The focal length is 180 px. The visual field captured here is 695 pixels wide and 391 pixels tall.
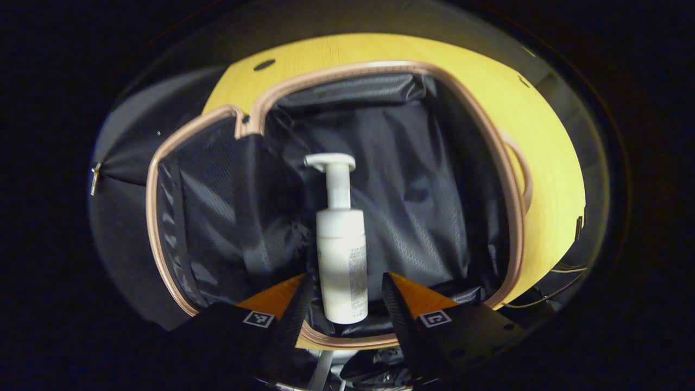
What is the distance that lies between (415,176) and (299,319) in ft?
0.614

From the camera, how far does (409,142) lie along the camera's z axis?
19.0cm

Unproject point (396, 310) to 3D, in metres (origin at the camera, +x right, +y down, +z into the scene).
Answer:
(0.028, 0.079, 0.086)

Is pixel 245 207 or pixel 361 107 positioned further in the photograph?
pixel 361 107

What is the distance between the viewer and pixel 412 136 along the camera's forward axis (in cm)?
19.0

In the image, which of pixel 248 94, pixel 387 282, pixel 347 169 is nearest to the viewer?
pixel 387 282

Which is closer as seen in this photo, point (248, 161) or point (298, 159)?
point (248, 161)

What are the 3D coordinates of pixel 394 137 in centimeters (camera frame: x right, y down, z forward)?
(5.1, -8.3, 19.2)

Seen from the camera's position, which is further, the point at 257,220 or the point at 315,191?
the point at 315,191

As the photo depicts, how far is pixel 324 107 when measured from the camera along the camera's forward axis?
187 mm

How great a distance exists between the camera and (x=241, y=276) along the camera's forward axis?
14.1 cm

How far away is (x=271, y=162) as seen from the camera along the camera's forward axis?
0.157 meters

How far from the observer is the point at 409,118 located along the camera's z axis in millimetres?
192

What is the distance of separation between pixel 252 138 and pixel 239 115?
1.93 inches

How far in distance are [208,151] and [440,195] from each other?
0.290 meters

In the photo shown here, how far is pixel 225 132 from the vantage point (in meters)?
0.158

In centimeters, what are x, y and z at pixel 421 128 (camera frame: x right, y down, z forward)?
(8.7, -9.8, 19.0)

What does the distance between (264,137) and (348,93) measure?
0.112m

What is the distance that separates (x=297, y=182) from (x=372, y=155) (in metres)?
0.089

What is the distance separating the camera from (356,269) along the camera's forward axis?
14.6cm

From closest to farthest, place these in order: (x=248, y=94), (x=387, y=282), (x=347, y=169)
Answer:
1. (x=387, y=282)
2. (x=347, y=169)
3. (x=248, y=94)

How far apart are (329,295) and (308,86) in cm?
25.0

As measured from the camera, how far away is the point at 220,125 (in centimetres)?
16.2
